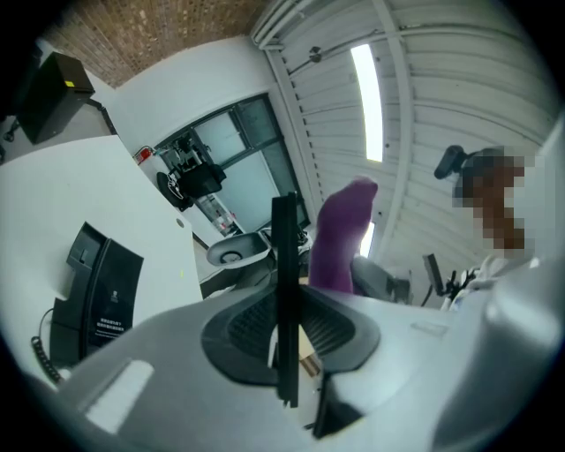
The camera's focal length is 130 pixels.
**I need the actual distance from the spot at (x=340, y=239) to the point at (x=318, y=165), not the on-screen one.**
9.3 feet

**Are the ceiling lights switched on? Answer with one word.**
Yes

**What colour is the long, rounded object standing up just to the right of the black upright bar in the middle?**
The long, rounded object is purple.

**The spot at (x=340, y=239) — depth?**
0.4 feet

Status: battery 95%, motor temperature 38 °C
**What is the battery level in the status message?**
The battery level is 95%.

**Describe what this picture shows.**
A fisheye view of a room with a pale surface, a black gripper in the middle, a long purple object beside it, a black device on the left, and a white ceiling with bright strip lights.

